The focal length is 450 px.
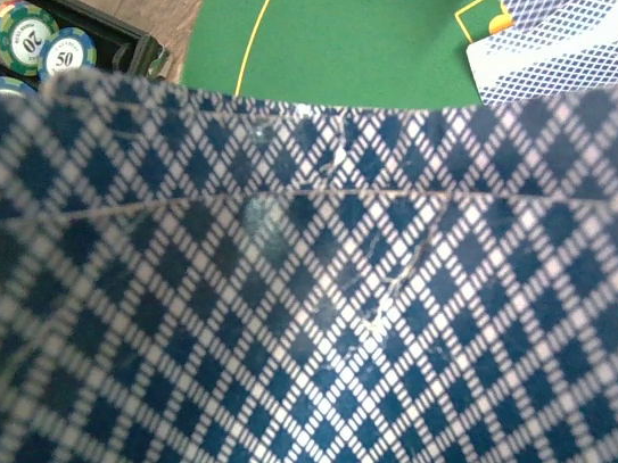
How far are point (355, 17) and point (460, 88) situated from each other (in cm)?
7.2

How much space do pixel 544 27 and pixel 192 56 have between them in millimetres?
200

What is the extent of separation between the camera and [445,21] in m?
0.248

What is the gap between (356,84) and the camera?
259mm

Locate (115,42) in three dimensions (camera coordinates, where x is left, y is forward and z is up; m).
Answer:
(0.111, 0.264, 0.109)

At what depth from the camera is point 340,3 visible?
26.0cm

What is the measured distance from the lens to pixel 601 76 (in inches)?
8.99

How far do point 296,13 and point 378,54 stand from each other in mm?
55

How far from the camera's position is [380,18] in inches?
10.05

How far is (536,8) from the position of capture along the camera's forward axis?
0.616ft

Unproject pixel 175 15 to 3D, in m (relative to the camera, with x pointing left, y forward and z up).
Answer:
(0.082, 0.282, 0.133)

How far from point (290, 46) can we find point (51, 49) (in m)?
0.143

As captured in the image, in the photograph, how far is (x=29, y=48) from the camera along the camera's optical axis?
0.885 feet

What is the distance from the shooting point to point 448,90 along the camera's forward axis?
0.249 m

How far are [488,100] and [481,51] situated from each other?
26 millimetres

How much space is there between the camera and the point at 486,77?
0.241 metres

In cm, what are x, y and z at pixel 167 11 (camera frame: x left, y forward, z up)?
(8.7, 28.3, 13.6)
